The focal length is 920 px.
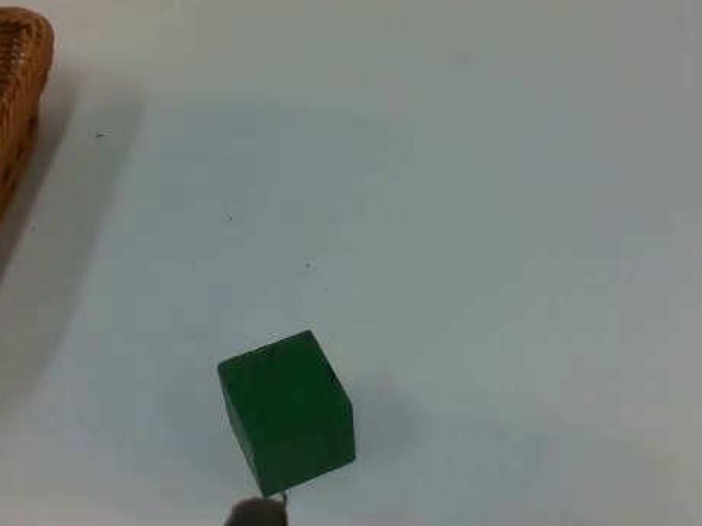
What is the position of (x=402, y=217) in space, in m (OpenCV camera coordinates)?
(0.031, -0.027, 0.553)

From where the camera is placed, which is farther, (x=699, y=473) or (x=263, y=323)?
(x=263, y=323)

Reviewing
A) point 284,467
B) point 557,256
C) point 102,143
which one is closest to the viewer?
point 284,467

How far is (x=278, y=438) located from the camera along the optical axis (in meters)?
0.398

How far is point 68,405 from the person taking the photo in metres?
0.471

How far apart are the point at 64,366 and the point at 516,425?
238 millimetres

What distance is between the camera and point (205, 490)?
1.422 ft

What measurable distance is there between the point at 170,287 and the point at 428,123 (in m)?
0.205

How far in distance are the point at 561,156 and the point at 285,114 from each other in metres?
0.182

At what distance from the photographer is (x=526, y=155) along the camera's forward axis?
585mm

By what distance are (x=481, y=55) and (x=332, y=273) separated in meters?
0.225

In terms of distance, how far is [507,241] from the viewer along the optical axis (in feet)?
1.757

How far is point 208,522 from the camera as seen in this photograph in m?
0.422

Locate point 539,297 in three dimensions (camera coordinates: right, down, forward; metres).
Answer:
(0.102, 0.019, 0.506)

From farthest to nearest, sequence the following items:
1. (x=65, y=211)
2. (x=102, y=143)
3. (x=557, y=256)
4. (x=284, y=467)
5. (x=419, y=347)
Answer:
(x=102, y=143), (x=65, y=211), (x=557, y=256), (x=419, y=347), (x=284, y=467)

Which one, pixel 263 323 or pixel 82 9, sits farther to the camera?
pixel 82 9

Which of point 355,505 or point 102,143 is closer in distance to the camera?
point 355,505

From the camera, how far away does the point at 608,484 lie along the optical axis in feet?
1.403

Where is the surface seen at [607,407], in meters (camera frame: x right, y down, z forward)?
(0.126, 0.071, 0.457)

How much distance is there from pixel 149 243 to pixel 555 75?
297 mm

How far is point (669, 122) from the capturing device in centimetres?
60.0

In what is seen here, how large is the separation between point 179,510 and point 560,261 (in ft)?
0.817

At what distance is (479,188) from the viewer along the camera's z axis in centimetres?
56.7
